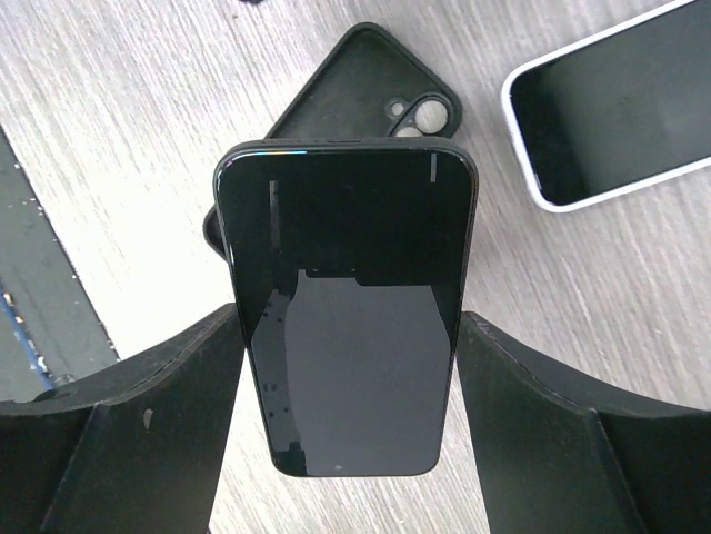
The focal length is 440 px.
pixel (289,371) range from camera ... 144 mm
farther from lens, pixel (396,322) or pixel (74,234) ... pixel (74,234)
depth at pixel (254,310) ... 133 mm
less depth (pixel (163,389) vs pixel (109,161)) ... pixel (163,389)
camera depth of pixel (534,78) ... 209 mm
